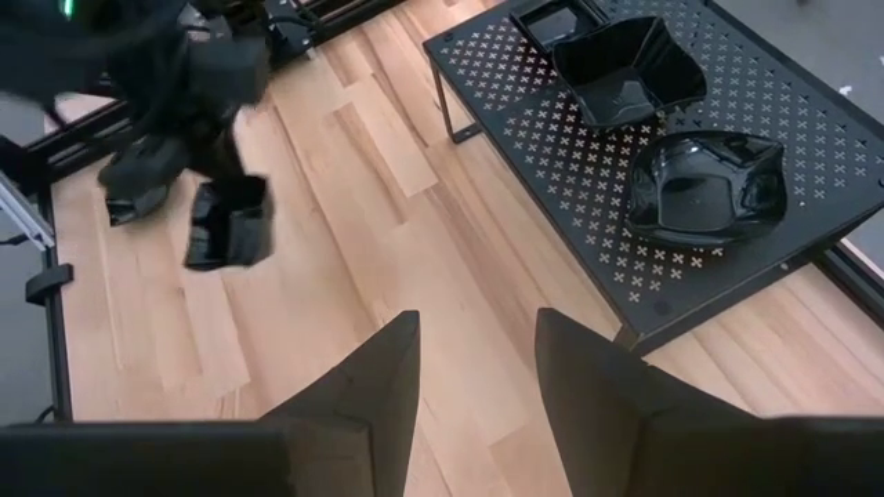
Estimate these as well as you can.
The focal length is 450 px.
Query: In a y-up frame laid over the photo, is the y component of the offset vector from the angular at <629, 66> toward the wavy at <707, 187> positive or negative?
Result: negative
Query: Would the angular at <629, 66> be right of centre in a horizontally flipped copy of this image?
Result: no
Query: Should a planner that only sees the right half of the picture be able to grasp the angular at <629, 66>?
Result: yes
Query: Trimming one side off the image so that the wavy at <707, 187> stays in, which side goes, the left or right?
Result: left
